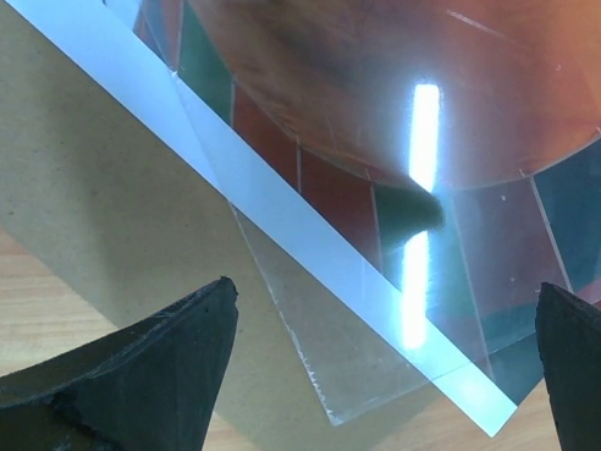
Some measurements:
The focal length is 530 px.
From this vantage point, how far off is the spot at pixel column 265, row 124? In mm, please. 160 mm
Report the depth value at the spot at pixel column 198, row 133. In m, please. 0.159 m
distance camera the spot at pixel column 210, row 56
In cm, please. 15.2 cm
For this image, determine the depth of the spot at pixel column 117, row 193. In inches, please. 6.4 in
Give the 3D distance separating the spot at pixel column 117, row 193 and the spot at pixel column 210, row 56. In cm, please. 4.8 cm
